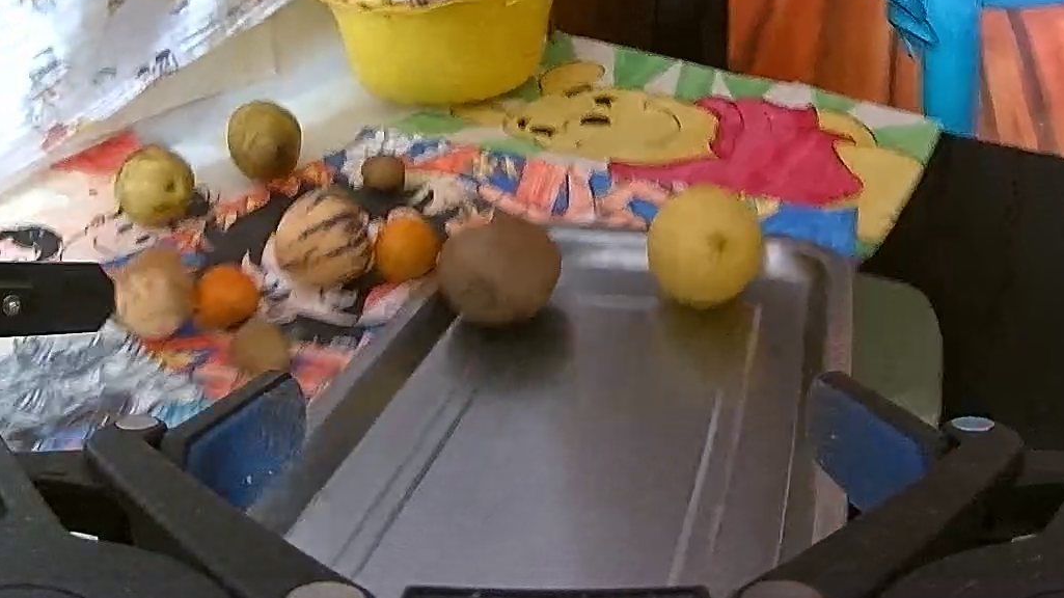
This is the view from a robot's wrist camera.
Which way could the striped melon-like fruit @ (x=324, y=243) slide in the image and risk hitting the yellow lemon, left or right? Answer in JSON.
=> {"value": "right"}
If motion from the yellow lemon's position to the brown fruit @ (x=500, y=271)'s position continued one more equal step, would it end up to the right or left of the brown fruit @ (x=500, y=271)? Answer in JSON.
=> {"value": "left"}
Could the gripper sweep through the whole left half of the photo and hit the striped melon-like fruit @ (x=324, y=243)? Answer in JSON.
=> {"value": "yes"}
